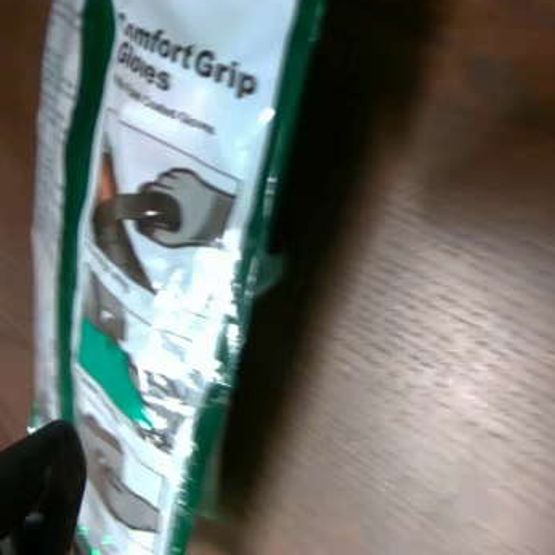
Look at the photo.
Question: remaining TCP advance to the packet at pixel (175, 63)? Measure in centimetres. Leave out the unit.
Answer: 5.5

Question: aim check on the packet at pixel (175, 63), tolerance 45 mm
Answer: No

